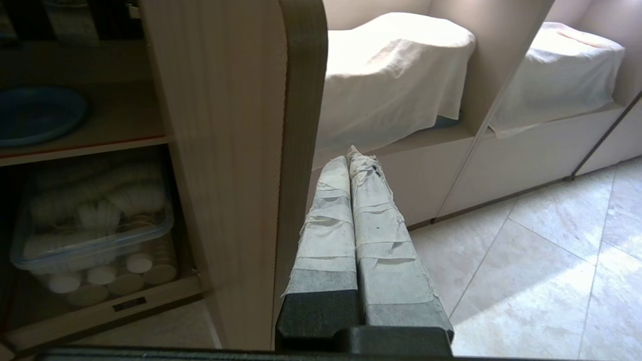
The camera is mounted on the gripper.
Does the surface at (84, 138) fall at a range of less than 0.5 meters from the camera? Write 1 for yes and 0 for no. 0
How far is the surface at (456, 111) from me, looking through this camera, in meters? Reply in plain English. Looking through the camera, the surface at (456, 111) is about 0.918 meters away.
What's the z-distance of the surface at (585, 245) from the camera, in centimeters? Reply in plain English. The distance from the camera to the surface at (585, 245) is 120.7 centimeters.
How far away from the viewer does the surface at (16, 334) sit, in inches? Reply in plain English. The depth of the surface at (16, 334) is 27.4 inches.
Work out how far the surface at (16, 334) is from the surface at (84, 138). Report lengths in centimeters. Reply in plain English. Taking depth into account, the surface at (16, 334) and the surface at (84, 138) are 47.6 centimeters apart.
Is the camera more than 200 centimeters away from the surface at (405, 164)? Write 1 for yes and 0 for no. 0
